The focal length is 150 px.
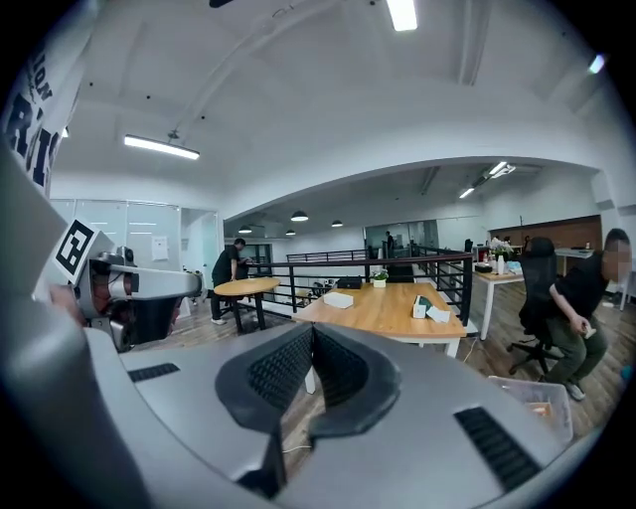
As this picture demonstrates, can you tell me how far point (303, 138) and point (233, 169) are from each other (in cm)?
221.2

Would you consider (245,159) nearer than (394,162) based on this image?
No

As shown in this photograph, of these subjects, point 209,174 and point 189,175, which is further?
point 209,174

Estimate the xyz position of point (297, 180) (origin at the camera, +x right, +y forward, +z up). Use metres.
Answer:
(-0.285, 2.338, 1.165)

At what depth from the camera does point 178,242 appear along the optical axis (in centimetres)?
254.0

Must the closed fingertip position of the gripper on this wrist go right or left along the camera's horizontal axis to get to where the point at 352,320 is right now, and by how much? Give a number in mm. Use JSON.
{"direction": "right", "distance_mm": 232}

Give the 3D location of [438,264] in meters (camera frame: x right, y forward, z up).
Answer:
(2.589, 2.619, -0.292)

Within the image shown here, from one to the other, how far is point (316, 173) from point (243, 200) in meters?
1.86

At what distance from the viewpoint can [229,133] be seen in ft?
7.96

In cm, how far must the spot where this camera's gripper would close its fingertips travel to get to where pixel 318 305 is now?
110.0

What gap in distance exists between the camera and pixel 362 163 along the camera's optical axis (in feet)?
5.94

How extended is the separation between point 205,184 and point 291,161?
2.39 metres

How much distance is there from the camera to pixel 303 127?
2.22 meters

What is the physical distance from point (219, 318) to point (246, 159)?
3468mm

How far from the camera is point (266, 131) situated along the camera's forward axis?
261.8cm

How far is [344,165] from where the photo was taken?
1937mm

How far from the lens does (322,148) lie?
2096 mm

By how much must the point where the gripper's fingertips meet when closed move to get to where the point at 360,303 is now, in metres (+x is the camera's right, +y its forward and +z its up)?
(0.352, 0.979, -0.349)

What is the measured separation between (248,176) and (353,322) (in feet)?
11.39

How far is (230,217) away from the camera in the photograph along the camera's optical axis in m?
3.38

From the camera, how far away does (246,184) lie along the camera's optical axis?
3045 mm

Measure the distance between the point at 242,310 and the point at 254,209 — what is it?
7.234ft

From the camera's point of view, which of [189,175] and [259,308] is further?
[189,175]

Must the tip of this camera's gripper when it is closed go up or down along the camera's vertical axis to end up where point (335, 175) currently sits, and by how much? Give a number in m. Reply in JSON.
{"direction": "up", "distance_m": 1.133}

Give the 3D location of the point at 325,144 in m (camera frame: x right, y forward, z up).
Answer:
(0.166, 2.069, 1.669)

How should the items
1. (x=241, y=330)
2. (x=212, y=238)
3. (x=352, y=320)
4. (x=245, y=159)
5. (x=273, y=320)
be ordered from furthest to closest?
(x=212, y=238) → (x=245, y=159) → (x=273, y=320) → (x=241, y=330) → (x=352, y=320)

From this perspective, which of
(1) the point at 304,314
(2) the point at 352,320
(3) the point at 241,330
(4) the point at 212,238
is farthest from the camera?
(4) the point at 212,238
